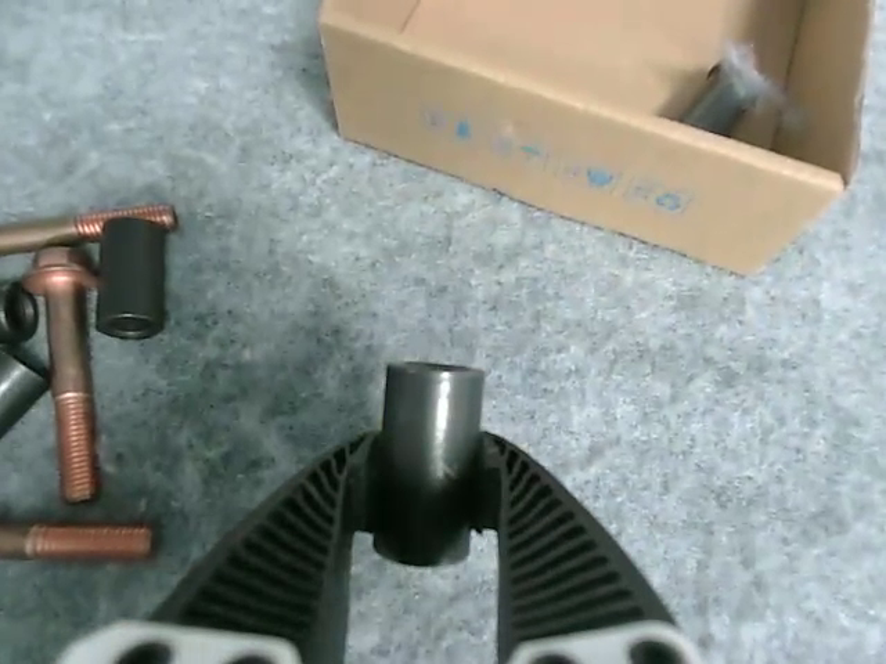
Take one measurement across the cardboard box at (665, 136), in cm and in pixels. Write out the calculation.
Physical size ≈ 15.8 cm
Endpoints: (342, 136), (859, 136)
Size in the image = 859 - 342 = 517 px
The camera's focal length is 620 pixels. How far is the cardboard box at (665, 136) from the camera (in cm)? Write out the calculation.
Depth = focal length · physical size / size in the image = 620 · 15.8 / 517 = 18.9 cm
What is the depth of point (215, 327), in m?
0.190
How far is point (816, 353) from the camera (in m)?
0.200
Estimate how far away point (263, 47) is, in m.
0.236
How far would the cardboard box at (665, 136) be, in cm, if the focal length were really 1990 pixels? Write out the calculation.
Depth = focal length · physical size / size in the image = 1990 · 15.8 / 517 = 60.8 cm
